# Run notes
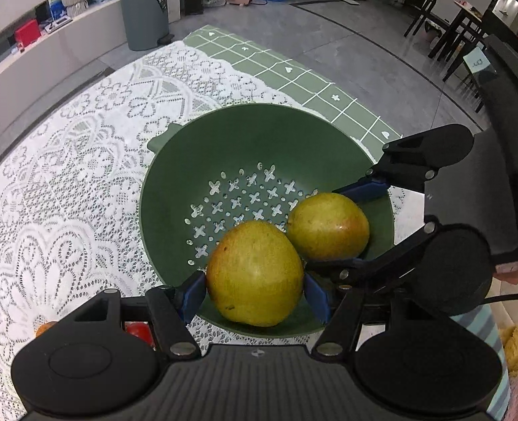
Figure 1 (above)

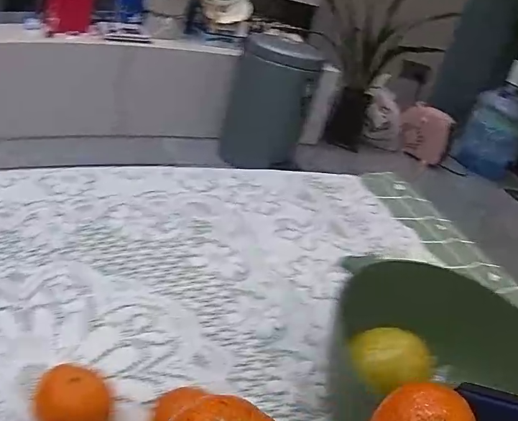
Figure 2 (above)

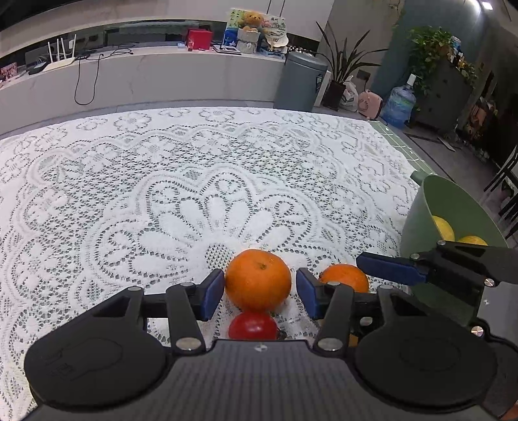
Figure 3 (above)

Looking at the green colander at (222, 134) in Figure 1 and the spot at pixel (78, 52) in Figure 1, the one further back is the spot at pixel (78, 52) in Figure 1.
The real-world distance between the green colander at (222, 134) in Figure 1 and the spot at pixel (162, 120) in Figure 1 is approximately 13.2 centimetres.
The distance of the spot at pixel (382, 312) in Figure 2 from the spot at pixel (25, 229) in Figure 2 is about 30.7 centimetres.
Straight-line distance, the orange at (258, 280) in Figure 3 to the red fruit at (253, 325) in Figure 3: 3.0 centimetres.
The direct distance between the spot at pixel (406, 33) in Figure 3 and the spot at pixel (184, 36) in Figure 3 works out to 203.0 centimetres.
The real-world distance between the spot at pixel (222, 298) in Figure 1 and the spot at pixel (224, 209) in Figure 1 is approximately 13.5 centimetres.
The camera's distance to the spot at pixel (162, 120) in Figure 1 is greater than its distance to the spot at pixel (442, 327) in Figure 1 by 24.6 centimetres.
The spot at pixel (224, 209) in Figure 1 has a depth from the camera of 25.7 centimetres.
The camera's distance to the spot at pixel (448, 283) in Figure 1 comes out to 9.0 centimetres.
